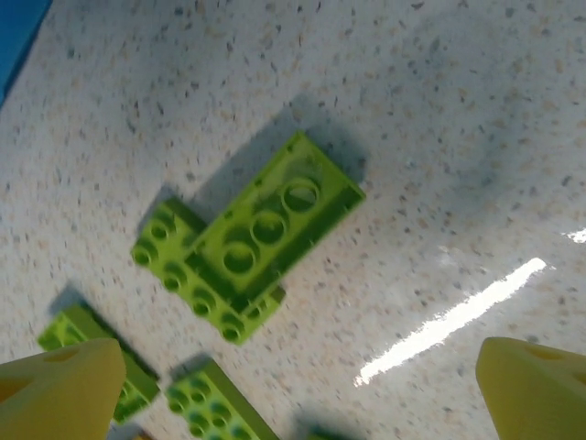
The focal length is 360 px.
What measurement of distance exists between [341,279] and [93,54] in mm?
131

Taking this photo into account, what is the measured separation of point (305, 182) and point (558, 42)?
0.271ft

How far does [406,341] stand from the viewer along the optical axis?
14.4 cm

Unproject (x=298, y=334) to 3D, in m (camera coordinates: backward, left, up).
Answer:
(-0.156, -0.002, -0.048)

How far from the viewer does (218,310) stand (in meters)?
0.150

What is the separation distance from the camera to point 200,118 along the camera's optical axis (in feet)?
0.445

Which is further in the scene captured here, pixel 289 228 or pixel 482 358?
pixel 289 228

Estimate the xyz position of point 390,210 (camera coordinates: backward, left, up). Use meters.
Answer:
(-0.128, -0.034, 0.005)

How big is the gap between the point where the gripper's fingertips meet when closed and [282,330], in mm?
66

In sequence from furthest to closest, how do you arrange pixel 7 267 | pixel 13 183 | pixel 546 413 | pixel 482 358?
pixel 7 267 → pixel 13 183 → pixel 482 358 → pixel 546 413

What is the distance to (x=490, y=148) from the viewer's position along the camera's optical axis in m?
0.114

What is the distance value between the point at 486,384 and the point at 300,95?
102mm

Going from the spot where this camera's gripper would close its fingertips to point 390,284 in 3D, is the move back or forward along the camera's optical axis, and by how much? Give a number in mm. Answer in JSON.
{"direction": "forward", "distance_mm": 45}

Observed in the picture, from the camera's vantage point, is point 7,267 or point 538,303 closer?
point 538,303

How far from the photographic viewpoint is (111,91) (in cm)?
14.2

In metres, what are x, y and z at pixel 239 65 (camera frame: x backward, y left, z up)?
(-0.126, 0.019, 0.056)

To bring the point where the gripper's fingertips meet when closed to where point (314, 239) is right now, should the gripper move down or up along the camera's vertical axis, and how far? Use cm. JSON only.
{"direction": "up", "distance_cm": 2.9}

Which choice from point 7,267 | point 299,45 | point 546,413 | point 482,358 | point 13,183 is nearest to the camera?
point 546,413

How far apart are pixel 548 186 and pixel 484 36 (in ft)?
0.166

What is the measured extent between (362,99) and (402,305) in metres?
0.078

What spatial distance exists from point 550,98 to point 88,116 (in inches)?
6.60

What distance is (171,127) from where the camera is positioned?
140 mm

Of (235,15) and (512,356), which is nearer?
(512,356)

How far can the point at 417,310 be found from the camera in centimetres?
13.8

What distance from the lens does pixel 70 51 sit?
0.141 meters

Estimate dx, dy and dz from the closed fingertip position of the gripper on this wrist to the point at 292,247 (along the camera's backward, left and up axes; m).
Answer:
(-0.032, 0.002, 0.026)

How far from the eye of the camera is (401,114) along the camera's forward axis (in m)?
0.117
